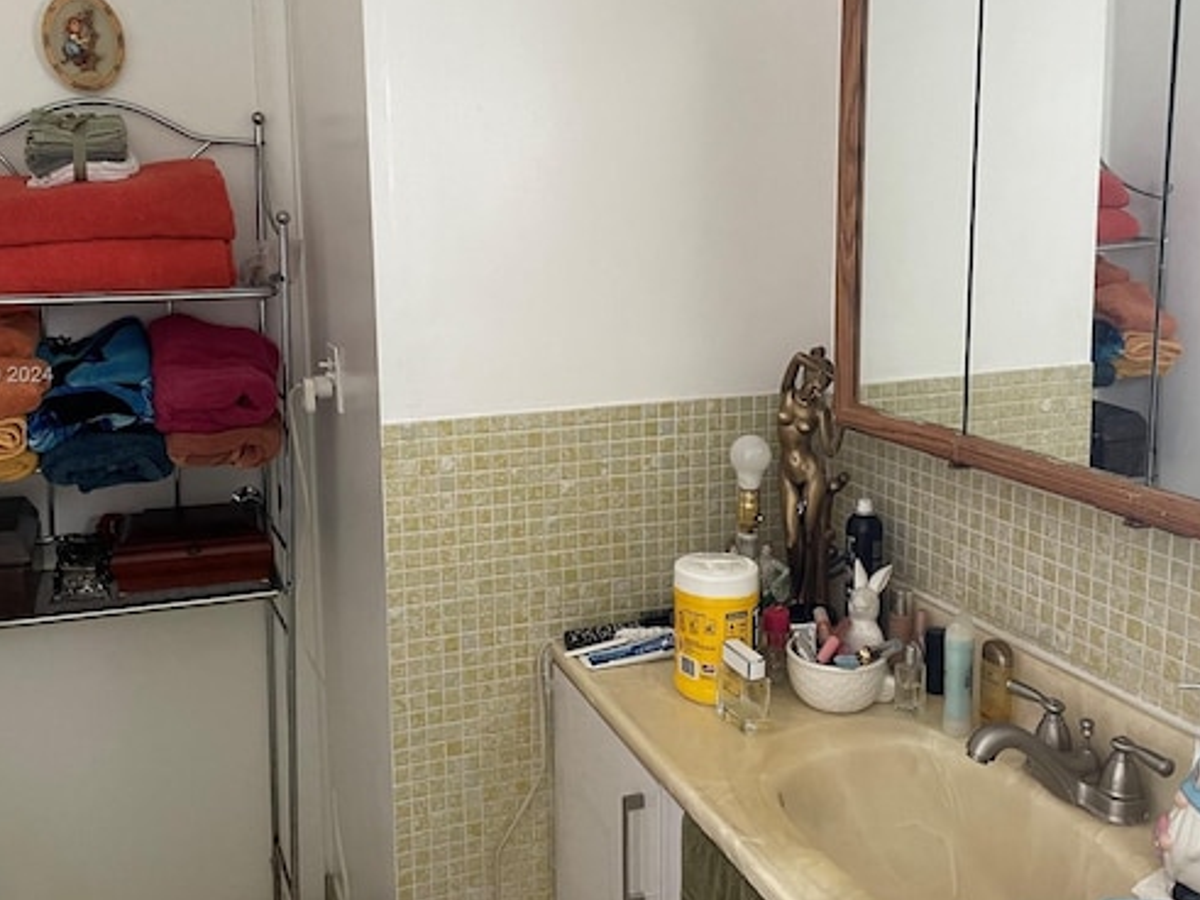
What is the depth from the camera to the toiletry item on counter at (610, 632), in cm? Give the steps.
Edges: (561, 641), (673, 615)
Physical span across the line of sight: about 16.4 cm
Apparent span = sqrt((673 - 561)^2 + (641 - 615)^2) = 115 px
Focal length: about 1170 px
Depth = focal length * physical span / apparent span = 1170 * 16.4 / 115 = 166.9 cm
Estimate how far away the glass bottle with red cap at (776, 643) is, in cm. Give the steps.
Edges: (775, 603), (775, 683)
Physical span across the line of sight: about 10.8 cm
Apparent span = 683 - 603 = 80 px
Depth = focal length * physical span / apparent span = 1170 * 10.8 / 80 = 157.9 cm
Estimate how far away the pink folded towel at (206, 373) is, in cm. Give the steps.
Edges: (151, 373), (280, 373)
Physical span across the line of sight: about 21.0 cm
Apparent span = 280 - 151 = 129 px
Depth = focal length * physical span / apparent span = 1170 * 21.0 / 129 = 190.5 cm
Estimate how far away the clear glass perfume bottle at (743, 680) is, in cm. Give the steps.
Edges: (745, 643), (742, 730)
Physical span across the line of sight: about 10.6 cm
Apparent span = sqrt((745 - 742)^2 + (730 - 643)^2) = 87 px
Depth = focal length * physical span / apparent span = 1170 * 10.6 / 87 = 142.6 cm
